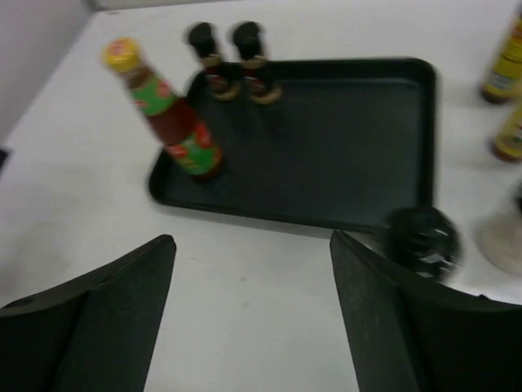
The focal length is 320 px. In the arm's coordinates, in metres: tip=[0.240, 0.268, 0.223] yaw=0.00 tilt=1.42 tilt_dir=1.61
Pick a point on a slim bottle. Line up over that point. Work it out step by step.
Slim bottle: at (176, 124)
Where the gripper would land: (313, 319)
Error right in the image ≈ -0.108 m
Error up in the image ≈ 0.179 m
Image right, in the arm's axes = (cos(yaw), sin(yaw)) = (cos(0.00), sin(0.00)) = (1.000, 0.000)
Image up, in the arm's axes = (-sin(yaw), cos(yaw)) = (0.000, 1.000)
Move = error right * image right + error up * image up = -0.108 * (1.000, 0.000) + 0.179 * (0.000, 1.000) = (-0.108, 0.179) m
Goal = tip + move = (0.240, 0.268) + (-0.108, 0.179) = (0.132, 0.447) m
Distance to move = sqrt((-0.108)^2 + 0.179^2) = 0.209 m
Lined up to begin with (within 0.02 m)? 0.209 >= 0.02, so no
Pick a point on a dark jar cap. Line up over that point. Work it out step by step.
Dark jar cap: at (200, 37)
Where the gripper would land: (313, 319)
Error right in the image ≈ -0.092 m
Error up in the image ≈ 0.318 m
Image right, in the arm's axes = (cos(yaw), sin(yaw)) = (cos(0.00), sin(0.00)) = (1.000, 0.000)
Image up, in the arm's axes = (-sin(yaw), cos(yaw)) = (0.000, 1.000)
Move = error right * image right + error up * image up = -0.092 * (1.000, 0.000) + 0.318 * (0.000, 1.000) = (-0.092, 0.318) m
Goal = tip + move = (0.240, 0.268) + (-0.092, 0.318) = (0.148, 0.586) m
Distance to move = sqrt((-0.092)^2 + 0.318^2) = 0.331 m
Lined up to begin with (within 0.02 m)? 0.331 >= 0.02, so no
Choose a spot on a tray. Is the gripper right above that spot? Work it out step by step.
Tray: at (338, 155)
Where the gripper would land: (313, 319)
Error right in the image ≈ 0.050 m
Error up in the image ≈ 0.187 m
Image right, in the arm's axes = (cos(yaw), sin(yaw)) = (cos(0.00), sin(0.00)) = (1.000, 0.000)
Image up, in the arm's axes = (-sin(yaw), cos(yaw)) = (0.000, 1.000)
Move = error right * image right + error up * image up = 0.050 * (1.000, 0.000) + 0.187 * (0.000, 1.000) = (0.050, 0.187) m
Goal = tip + move = (0.240, 0.268) + (0.050, 0.187) = (0.290, 0.455) m
Distance to move = sqrt(0.050^2 + 0.187^2) = 0.194 m
Lined up (within 0.02 m)? 0.194 >= 0.02, so no
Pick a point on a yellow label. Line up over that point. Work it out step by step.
Yellow label: at (508, 140)
Where the gripper would land: (313, 319)
Error right in the image ≈ 0.219 m
Error up in the image ≈ 0.153 m
Image right, in the arm's axes = (cos(yaw), sin(yaw)) = (cos(0.00), sin(0.00)) = (1.000, 0.000)
Image up, in the arm's axes = (-sin(yaw), cos(yaw)) = (0.000, 1.000)
Move = error right * image right + error up * image up = 0.219 * (1.000, 0.000) + 0.153 * (0.000, 1.000) = (0.219, 0.153) m
Goal = tip + move = (0.240, 0.268) + (0.219, 0.153) = (0.459, 0.421) m
Distance to move = sqrt(0.219^2 + 0.153^2) = 0.267 m
Lined up to begin with (within 0.02 m)? 0.267 >= 0.02, so no
